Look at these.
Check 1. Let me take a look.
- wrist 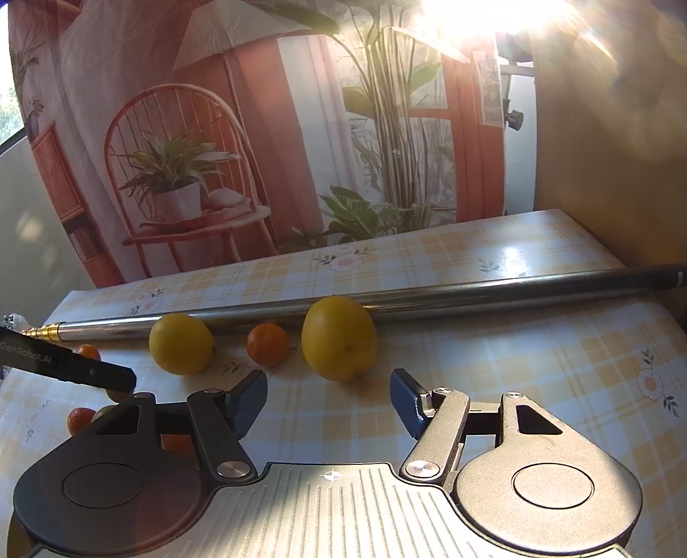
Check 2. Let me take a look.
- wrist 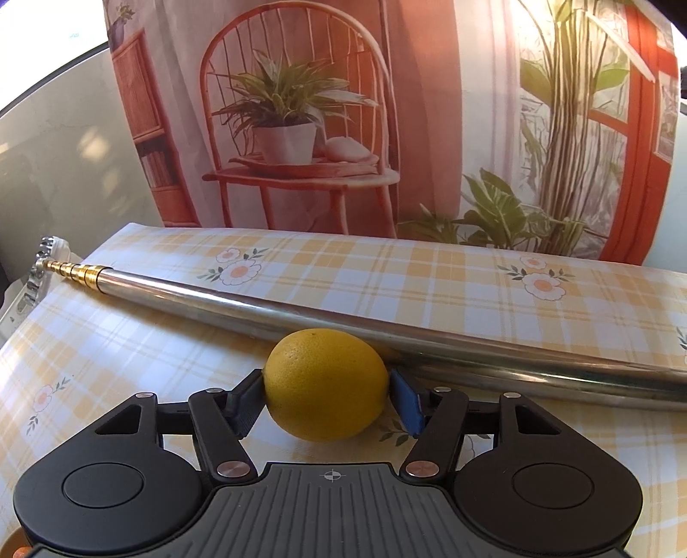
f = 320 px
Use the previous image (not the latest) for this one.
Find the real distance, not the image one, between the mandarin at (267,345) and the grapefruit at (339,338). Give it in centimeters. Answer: 7.1 centimetres.
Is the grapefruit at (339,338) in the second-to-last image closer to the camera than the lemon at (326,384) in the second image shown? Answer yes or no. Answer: No.
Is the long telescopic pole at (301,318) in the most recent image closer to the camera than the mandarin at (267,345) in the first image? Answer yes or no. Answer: Yes.
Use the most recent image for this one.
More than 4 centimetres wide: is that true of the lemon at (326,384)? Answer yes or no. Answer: Yes.
